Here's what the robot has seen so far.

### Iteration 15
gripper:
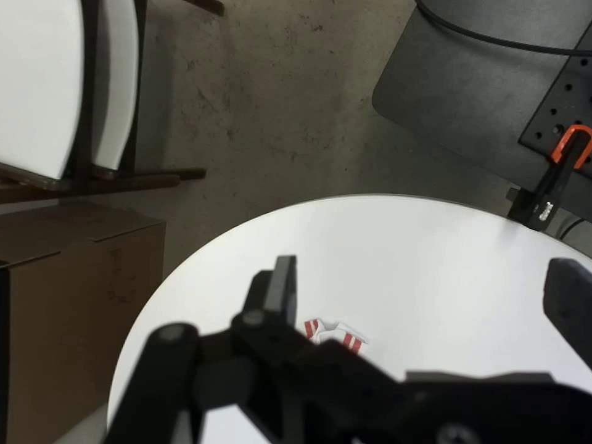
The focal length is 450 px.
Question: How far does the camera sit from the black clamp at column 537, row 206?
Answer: 44.5 cm

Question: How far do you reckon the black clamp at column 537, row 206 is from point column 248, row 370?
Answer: 42.5 cm

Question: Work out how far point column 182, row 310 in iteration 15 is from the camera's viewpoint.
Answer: 70.3 cm


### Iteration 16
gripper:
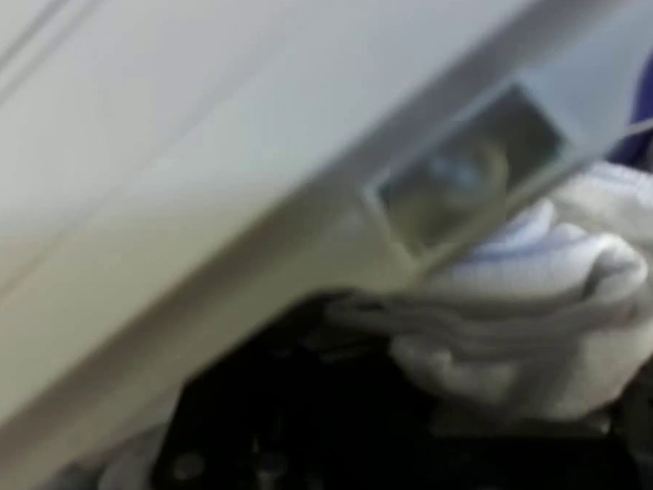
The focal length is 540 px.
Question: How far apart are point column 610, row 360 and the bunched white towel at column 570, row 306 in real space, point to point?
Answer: 1.1 cm

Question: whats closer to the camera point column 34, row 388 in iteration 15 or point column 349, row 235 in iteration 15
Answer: point column 349, row 235 in iteration 15

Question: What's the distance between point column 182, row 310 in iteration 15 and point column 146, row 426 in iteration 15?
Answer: 64.4 cm

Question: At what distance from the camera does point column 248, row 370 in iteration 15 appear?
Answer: 11.3 cm

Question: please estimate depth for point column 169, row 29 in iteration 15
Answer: 169.8 cm

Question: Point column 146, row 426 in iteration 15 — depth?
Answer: 8.3 cm

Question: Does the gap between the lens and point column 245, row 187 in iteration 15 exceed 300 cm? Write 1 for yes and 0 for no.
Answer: 0

